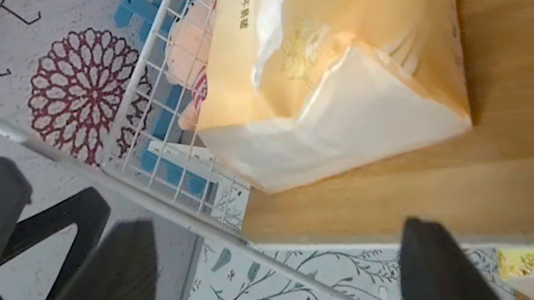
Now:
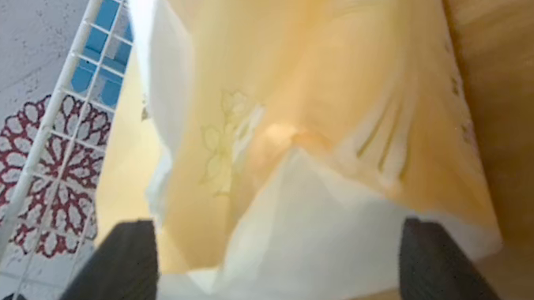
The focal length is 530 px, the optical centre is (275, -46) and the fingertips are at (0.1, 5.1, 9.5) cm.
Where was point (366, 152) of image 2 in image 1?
[395, 55]
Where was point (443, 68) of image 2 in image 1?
[448, 19]
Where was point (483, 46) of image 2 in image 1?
[477, 9]
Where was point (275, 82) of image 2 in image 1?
[337, 11]
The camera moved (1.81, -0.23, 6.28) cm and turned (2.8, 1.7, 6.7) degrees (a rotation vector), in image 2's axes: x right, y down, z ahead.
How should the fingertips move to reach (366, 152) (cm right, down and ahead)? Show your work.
In image 1: (395, 55)
Lens distortion: small
Corrected for the turn = (395, 55) rotated by (-2.8, -1.7, -6.7) degrees = (392, 67)
Shift in y = 67 − 152 = -85 px
Pixels from centre = 67 − (-46) = 113 px
Depth = (focal length × move down − pixels from centre × move ahead) ÷ shift = (530 × (-0.23) − 113 × 6.28) ÷ (-85) = (-121.9 − 709.64) ÷ (-85) = -831.54 ÷ (-85) = 9.8 cm
Right of the camera ≈ 1.7 cm
Down from the camera ≈ 3.4 cm
Offset = (right, down, depth) − fingertips = (1.7, 3.4, 9.8) − (0.1, 5.1, 9.5) = (1.6, -1.7, 0.3) cm
Would closing now pinch that exact spot? maybe
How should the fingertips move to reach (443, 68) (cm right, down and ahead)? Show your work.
In image 1: (448, 19)
Lens distortion: small
Corrected for the turn = (448, 19) rotated by (-2.8, -1.7, -6.7) degrees = (440, 25)
Shift in y = 25 − 68 = -43 px
Pixels from centre = 25 − (-46) = 71 px
Depth = (focal length × move down − pixels from centre × move ahead) ÷ shift = (530 × (-0.23) − 71 × 6.28) ÷ (-43) = (-121.9 − 445.88) ÷ (-43) = -567.78 ÷ (-43) = 13.2 cm
Right of the camera = (x − centre x) × depth ÷ focal length = (443 − 275) × 13.2 ÷ 530 = 4.2 cm
Down from the camera = (y − centre y) × depth ÷ focal length = (68 − (-46)) × 13.2 ÷ 530 = 2.8 cm
Offset = (right, down, depth) − fingertips = (4.2, 2.8, 13.2) − (0.1, 5.1, 9.5) = (4.1, -2.3, 3.7) cm
Would closing now pinch that exact spot? no
